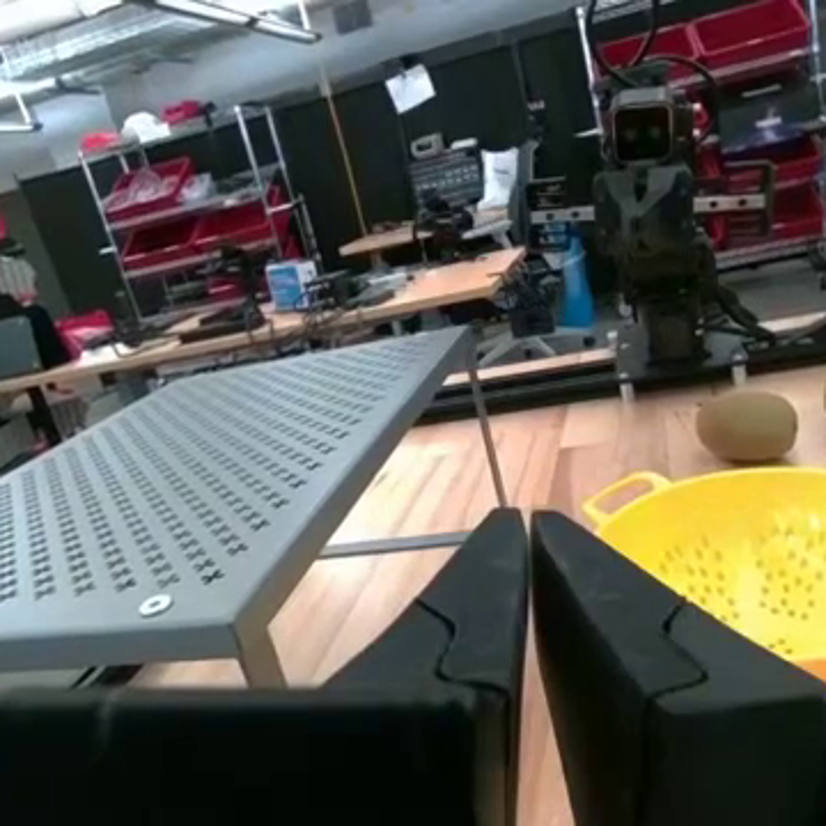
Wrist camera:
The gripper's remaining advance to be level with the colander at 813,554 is 19 cm.
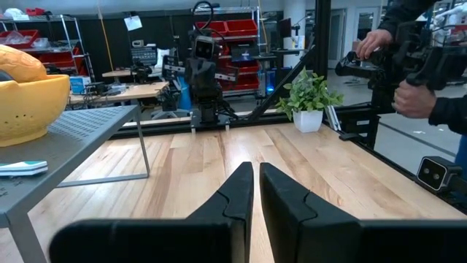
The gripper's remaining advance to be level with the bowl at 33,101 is 16 cm.
